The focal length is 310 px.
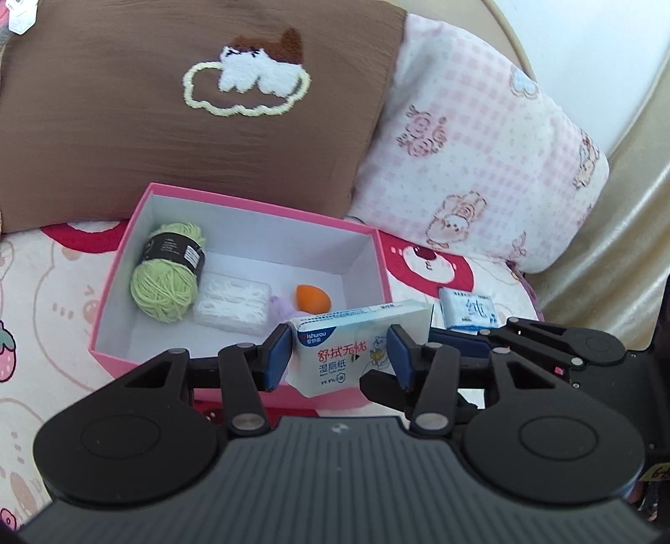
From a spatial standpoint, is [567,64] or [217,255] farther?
[567,64]

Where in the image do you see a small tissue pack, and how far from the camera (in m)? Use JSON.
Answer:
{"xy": [469, 312], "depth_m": 0.494}

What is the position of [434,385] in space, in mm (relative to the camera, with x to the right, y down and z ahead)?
(25, 33, 74)

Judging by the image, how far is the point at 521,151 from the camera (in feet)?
1.532

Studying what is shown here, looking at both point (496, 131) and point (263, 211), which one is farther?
point (496, 131)

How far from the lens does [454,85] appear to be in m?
0.378

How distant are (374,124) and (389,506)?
17.83 inches

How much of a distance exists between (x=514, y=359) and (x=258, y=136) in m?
0.358

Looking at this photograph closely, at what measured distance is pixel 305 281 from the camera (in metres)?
0.433

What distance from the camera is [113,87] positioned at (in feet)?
0.862

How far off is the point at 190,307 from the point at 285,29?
356 mm

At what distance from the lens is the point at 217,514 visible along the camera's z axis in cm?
3.5

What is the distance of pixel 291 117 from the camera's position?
351 millimetres

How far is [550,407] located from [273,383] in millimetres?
86

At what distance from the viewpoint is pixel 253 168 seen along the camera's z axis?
37.4 cm

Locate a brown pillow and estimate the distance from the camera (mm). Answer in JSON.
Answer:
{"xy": [168, 105], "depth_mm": 298}

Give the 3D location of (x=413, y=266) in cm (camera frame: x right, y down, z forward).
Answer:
(13.2, 1.4, 53.6)

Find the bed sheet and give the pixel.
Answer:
[42, 293]

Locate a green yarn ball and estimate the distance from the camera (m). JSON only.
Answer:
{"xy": [168, 272], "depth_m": 0.286}

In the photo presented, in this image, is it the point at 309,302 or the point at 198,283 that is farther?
the point at 309,302

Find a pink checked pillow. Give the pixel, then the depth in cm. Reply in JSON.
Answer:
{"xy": [482, 147], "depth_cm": 45.2}

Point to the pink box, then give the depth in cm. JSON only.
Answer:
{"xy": [113, 268], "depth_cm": 23.2}

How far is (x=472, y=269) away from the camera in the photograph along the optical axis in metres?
0.596
